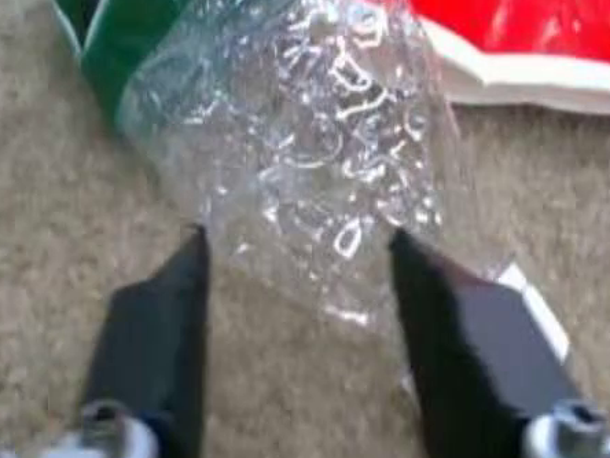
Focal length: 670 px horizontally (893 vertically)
Quick check: how far is the spot at pixel (322,92) from the bottle @ (232,28)? Report lengths in millimeters.
Roughly 23 mm.
From this vantage point, how far off is the bottle @ (232,28)? Report lengths in millimeters.
Roughly 149 mm.
Is the distance from the camera to the spot at pixel (425,319) smaller than the distance from the camera to the spot at pixel (400,150)? Return a boolean.
True
How much further away from here is the spot at pixel (322,92) than the spot at pixel (143,433)? Report lengths in millimeters.
Roughly 70 mm.
What distance separates the spot at pixel (128,252) from the spot at pixel (400,150)? Report lengths in millimeters.
Roughly 65 mm.
How far is it from the spot at pixel (425,319) over to the spot at pixel (143,433)? Report lengths in millimeters.
Roughly 54 mm.
Report the depth value at the spot at pixel (280,117). Report lengths in millimeters.
Roughly 151 mm.
